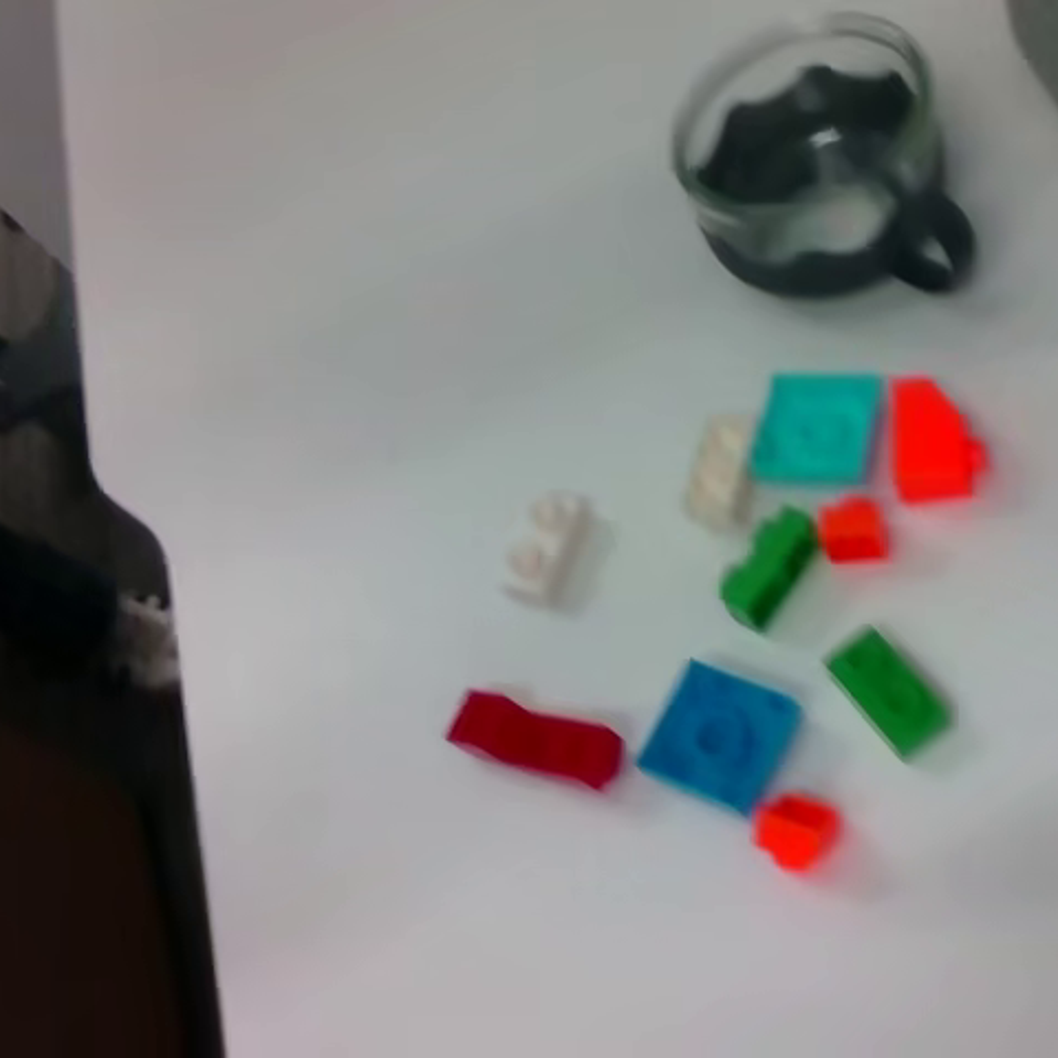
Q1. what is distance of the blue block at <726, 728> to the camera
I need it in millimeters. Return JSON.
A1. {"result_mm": 331}

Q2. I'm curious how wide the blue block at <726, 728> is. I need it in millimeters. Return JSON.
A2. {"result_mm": 33}

